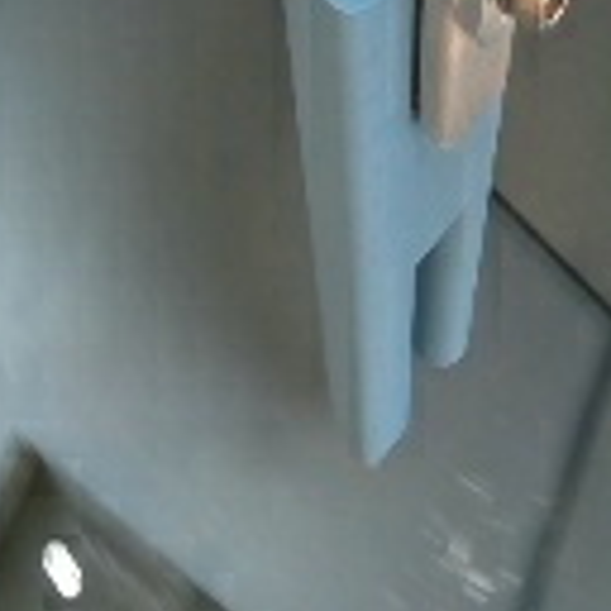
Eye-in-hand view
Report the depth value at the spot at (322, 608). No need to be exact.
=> 0.35 m
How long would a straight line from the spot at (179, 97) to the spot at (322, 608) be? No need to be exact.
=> 0.19 m
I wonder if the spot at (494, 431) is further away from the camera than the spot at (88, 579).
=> yes
